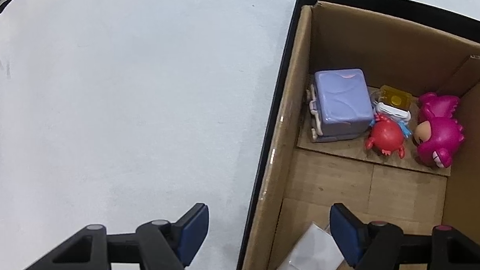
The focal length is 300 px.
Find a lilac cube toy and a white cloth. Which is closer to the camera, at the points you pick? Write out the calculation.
Lilac cube toy: at (341, 109), depth ≈ 19.9 cm
White cloth: at (114, 98), depth ≈ 28.0 cm
Compare the depths: 19.9 < 28.0
Answer: lilac cube toy
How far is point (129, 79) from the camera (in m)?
0.285
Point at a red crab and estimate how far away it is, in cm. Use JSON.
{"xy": [385, 137], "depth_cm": 21.0}
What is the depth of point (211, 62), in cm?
28.2
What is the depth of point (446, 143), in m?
0.194
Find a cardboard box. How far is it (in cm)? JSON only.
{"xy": [409, 56], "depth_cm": 19.3}
